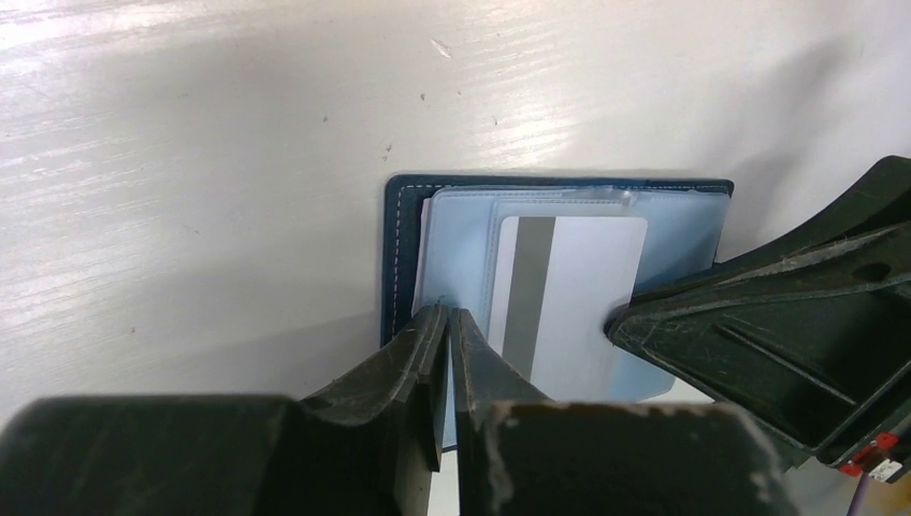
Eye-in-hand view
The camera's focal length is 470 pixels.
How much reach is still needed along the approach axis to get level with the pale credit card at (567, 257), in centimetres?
Roughly 2.4 centimetres

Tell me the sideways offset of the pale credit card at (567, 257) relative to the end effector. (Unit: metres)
Right: 0.042 metres

